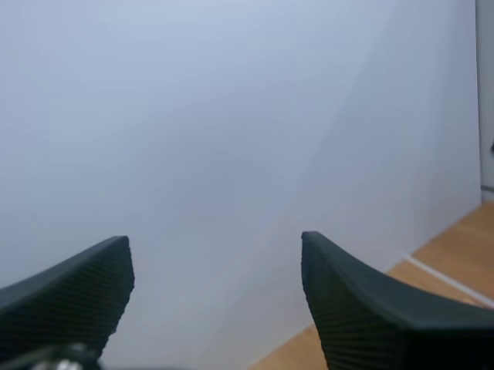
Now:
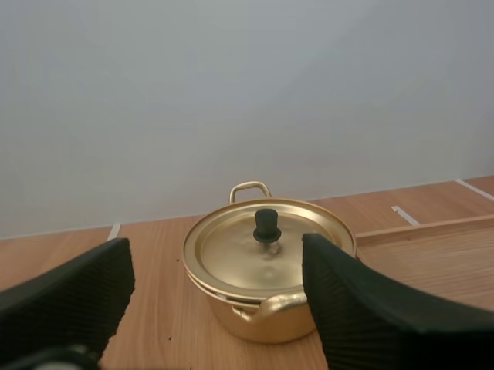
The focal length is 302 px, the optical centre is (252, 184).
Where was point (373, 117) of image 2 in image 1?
hidden
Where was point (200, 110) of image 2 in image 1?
[184, 322]
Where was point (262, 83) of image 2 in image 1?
[230, 277]
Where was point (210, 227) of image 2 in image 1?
out of view
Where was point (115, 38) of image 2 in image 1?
hidden
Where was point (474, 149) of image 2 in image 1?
[409, 231]
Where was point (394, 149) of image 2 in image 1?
hidden
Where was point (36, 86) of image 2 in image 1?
out of view
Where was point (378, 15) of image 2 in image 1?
[305, 187]
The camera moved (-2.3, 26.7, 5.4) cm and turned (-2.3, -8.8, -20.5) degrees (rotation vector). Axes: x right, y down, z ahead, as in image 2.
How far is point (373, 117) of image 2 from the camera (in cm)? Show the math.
Same point in image 1: hidden, so can't triangulate
Depth by eye ≈ 48.1 cm
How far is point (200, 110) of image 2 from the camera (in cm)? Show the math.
Same point in image 1: (184, 322)
Lens distortion: small
With the camera's turn undone = (184, 322) rotated by (2.3, 8.8, 20.5) degrees = (192, 281)
Disparity in y = 281 - 110 = 171 px
Pixels from centre = 281 - 184 = 97 px
Depth = (focal length × move down - pixels from centre × move ahead) / disparity = (302 × 26.7 - 97 × 5.4) / 171 = (8063.4 - 523.8) / 171 = 7539.6 / 171 = 44.1 cm
